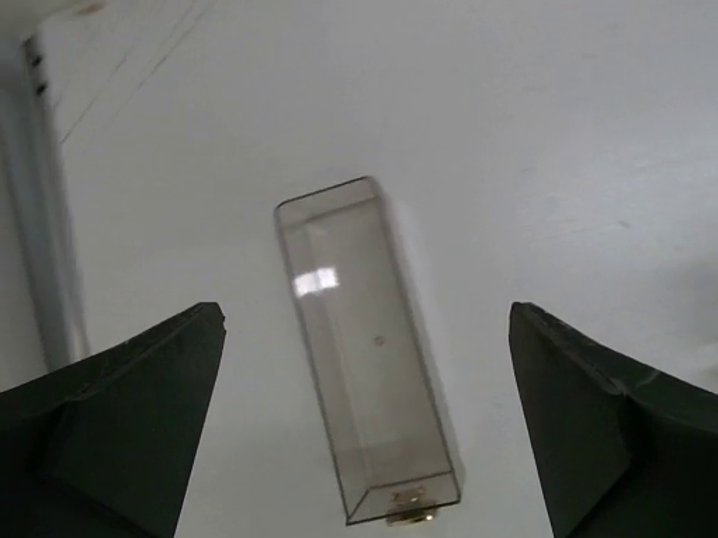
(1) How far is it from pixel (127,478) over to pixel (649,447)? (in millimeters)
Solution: roughly 85 millimeters
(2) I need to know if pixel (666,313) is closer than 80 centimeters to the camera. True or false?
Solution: true
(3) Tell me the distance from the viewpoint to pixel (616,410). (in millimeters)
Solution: roughly 80 millimeters
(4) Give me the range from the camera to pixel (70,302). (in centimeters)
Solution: roughly 51.0 centimeters
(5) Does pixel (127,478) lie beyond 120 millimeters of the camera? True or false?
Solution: false
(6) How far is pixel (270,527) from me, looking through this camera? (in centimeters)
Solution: roughly 44.6 centimeters
